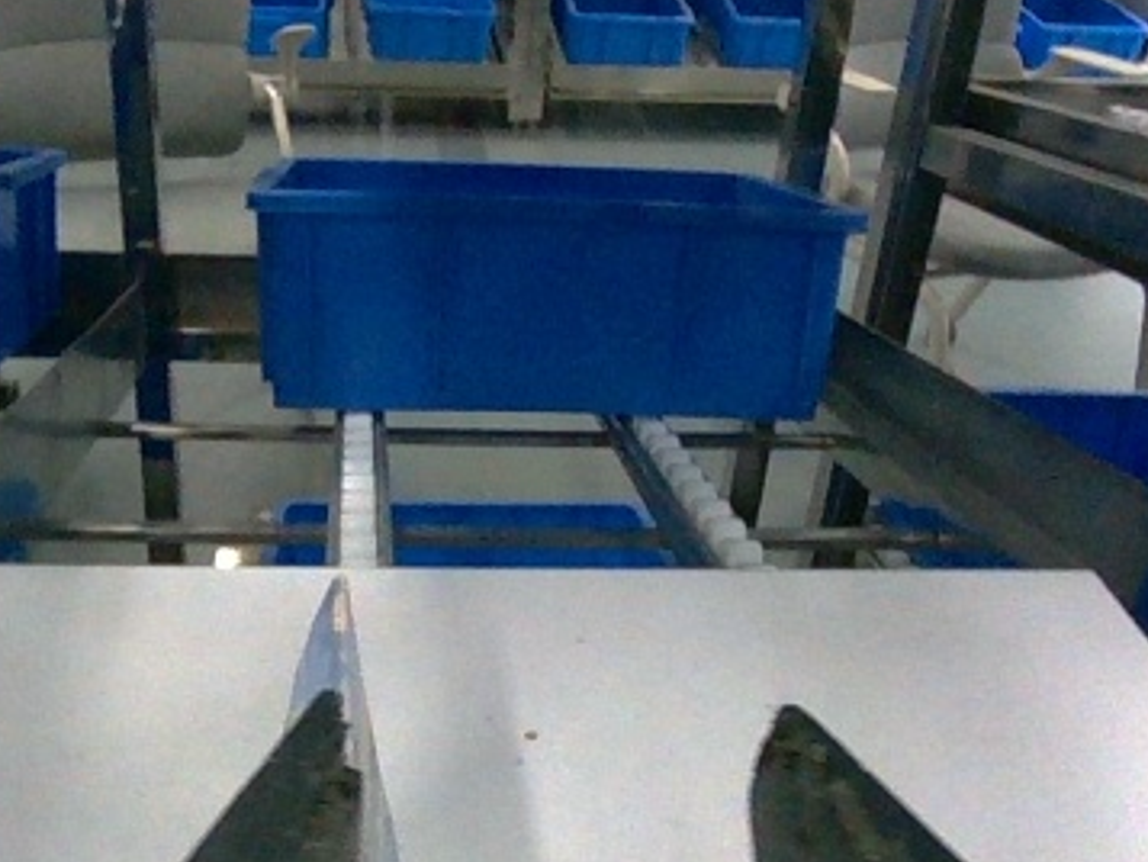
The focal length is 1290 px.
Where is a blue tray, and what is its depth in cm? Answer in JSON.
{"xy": [432, 284], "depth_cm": 95.8}
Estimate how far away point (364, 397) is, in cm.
98.9
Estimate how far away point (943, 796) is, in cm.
47.5
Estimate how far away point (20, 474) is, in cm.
82.7
